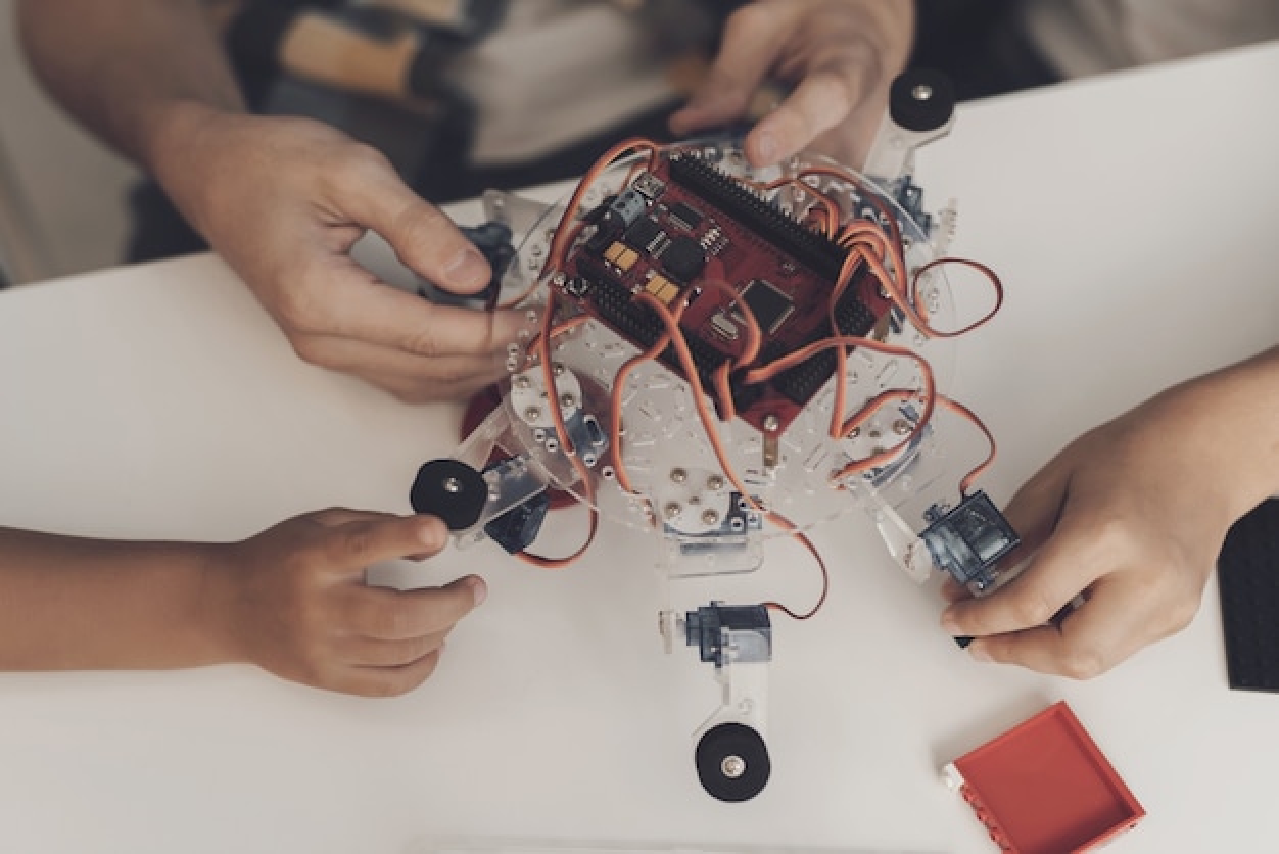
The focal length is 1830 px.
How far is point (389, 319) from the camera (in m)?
0.777
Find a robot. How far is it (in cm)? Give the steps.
Location: (730, 385)
Edges: (699, 777), (908, 72)
Span in pixels = sqrt((908 - 699)^2 + (777 - 72)^2) = 735 px
Physical span ≈ 29.2 cm
Depth = focal length * physical span / span in pixels = 1830 * 29.2 / 735 = 72.7 cm
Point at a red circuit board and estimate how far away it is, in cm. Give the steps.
Location: (748, 268)
Edges: (593, 215), (867, 334)
Span in pixels = sqrt((867 - 593)^2 + (334 - 215)^2) = 299 px
Physical span ≈ 11.4 cm
Depth = focal length * physical span / span in pixels = 1830 * 11.4 / 299 = 69.8 cm
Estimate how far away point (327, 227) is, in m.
0.807
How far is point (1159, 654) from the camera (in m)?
0.764
